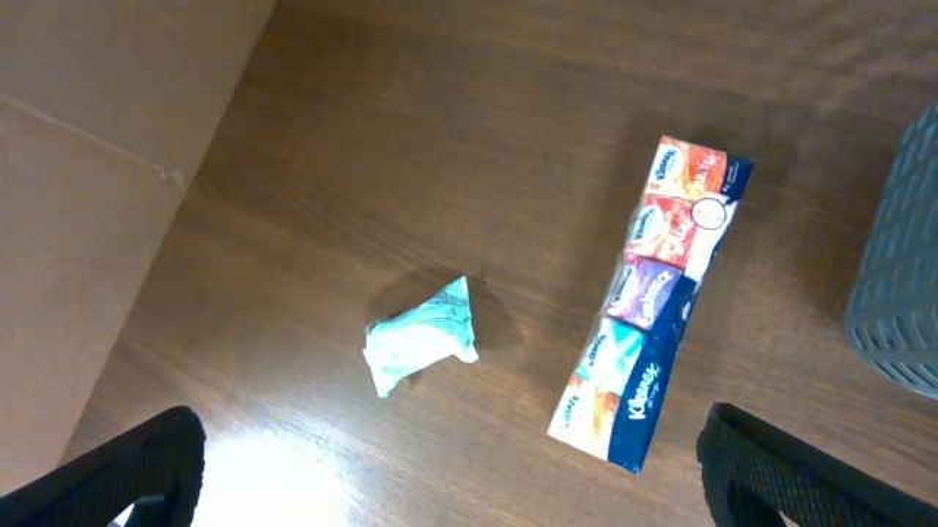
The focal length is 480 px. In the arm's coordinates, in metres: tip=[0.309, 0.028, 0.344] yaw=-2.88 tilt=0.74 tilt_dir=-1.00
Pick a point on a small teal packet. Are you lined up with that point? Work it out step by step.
Small teal packet: pixel (412, 338)
Going straight down, the gripper lands at: (568, 394)
Gap right in the image ≈ -0.140 m
Gap up in the image ≈ 0.046 m
Image right, in the arm's axes = (cos(yaw), sin(yaw)) = (cos(-2.88), sin(-2.88)) = (-0.966, -0.259)
Image up, in the arm's axes = (-sin(yaw), cos(yaw)) = (0.259, -0.966)
Move = gap right * image right + gap up * image up = -0.140 * (-0.966, -0.259) + 0.046 * (0.259, -0.966) = (0.147, -0.008) m
Goal = tip + move = (0.309, 0.028) + (0.147, -0.008) = (0.456, 0.020) m
Distance to move = sqrt(0.147^2 + (-0.008)^2) = 0.147 m
Lined up (within 0.02 m)? 0.147 >= 0.02, so no
